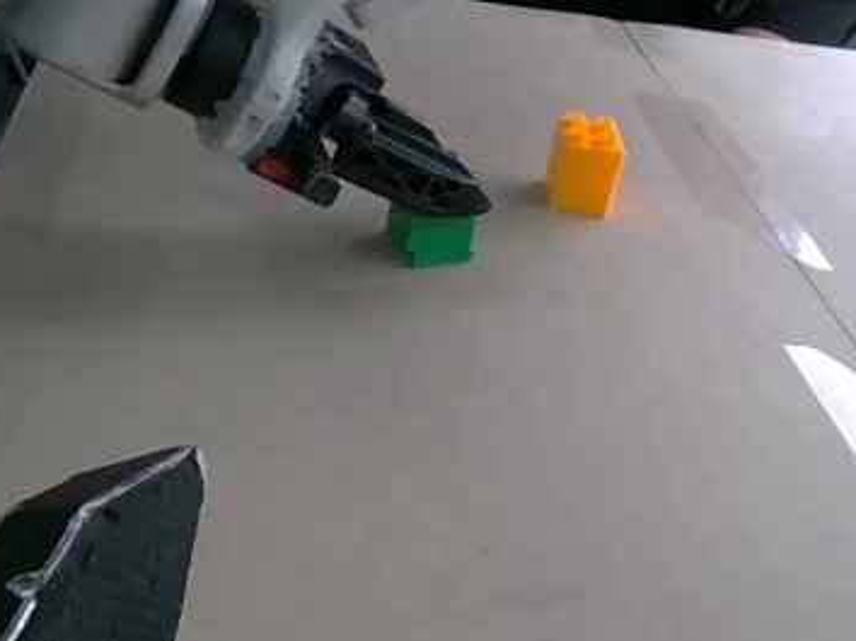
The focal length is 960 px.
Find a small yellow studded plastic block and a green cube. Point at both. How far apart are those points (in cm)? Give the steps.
Small yellow studded plastic block: pixel (591, 148), depth ≈ 46.2 cm
Green cube: pixel (429, 240), depth ≈ 41.0 cm
Difference in the image plane ≈ 9.3 cm
Depth difference = 46.2 - 41.0 = 5.2 cm
Total distance = sqrt(difference in the image plane^2 + depth difference^2) = sqrt(9.3^2 + 5.2^2) = 10.7 cm
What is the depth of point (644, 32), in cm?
75.6
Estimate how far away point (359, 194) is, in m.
0.455
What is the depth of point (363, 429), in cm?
33.1
